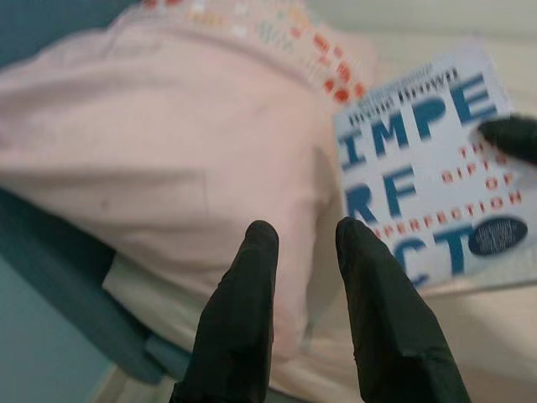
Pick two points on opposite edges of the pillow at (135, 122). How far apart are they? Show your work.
True span ≈ 32.7 cm
Edges: (33, 60), (314, 232)
Span in pixels = √((314 − 33)² + (232 − 60)²) = 329 px
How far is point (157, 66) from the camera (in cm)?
31.4
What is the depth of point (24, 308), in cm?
47.8
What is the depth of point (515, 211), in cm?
22.7
